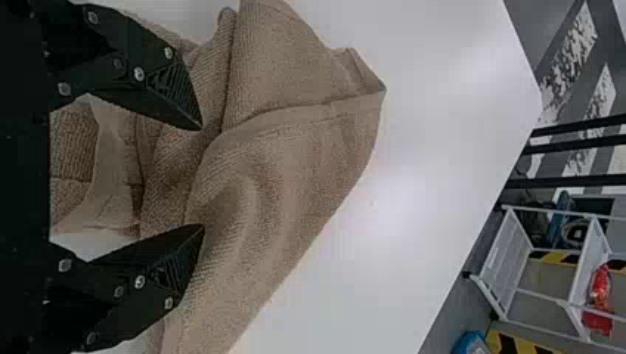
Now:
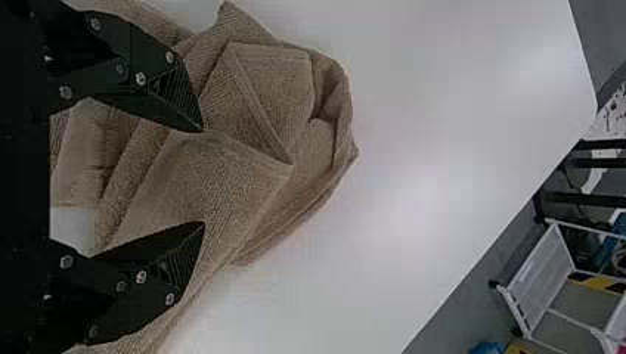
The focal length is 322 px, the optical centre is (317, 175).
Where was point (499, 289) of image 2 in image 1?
[473, 279]
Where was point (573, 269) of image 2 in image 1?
[531, 248]
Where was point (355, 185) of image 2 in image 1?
[355, 193]
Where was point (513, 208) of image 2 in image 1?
[491, 197]
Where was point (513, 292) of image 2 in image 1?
[484, 279]
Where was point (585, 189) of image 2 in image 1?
[530, 174]
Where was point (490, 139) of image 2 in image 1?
[464, 136]
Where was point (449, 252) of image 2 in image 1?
[445, 247]
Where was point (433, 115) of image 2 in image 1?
[414, 119]
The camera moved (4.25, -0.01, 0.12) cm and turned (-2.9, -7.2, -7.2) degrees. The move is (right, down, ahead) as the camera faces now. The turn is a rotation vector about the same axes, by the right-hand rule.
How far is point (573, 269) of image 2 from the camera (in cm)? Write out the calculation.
In image 1: (531, 248)
Lens distortion: small
Corrected for the turn = (531, 248) rotated by (2.9, 7.2, 7.2) degrees = (580, 268)
Parallax in x = 580 − 573 = 7 px, too small to triangulate
Depth ≈ 191.4 cm
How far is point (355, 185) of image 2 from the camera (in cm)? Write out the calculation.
In image 1: (355, 193)
Lens distortion: small
Corrected for the turn = (355, 193) rotated by (2.9, 7.2, 7.2) degrees = (395, 184)
Parallax in x = 395 − 355 = 40 px
Pixels from centre = 395 − 317 = 78 px
Depth = (focal length × move right − pixels from centre × move ahead) ÷ parallax = (322 × 4.25 − 78 × 0.12) ÷ 40 = (1368.5 − 9.36) ÷ 40 = 1359.14 ÷ 40 = 34.0 cm
